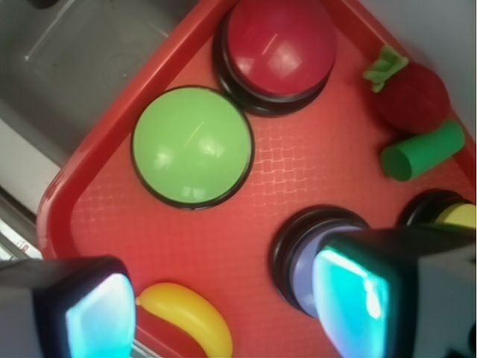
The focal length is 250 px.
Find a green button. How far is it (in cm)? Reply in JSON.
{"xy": [192, 141], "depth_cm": 14.5}
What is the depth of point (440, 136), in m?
0.170
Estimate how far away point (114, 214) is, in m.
0.179
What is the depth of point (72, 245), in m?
0.178
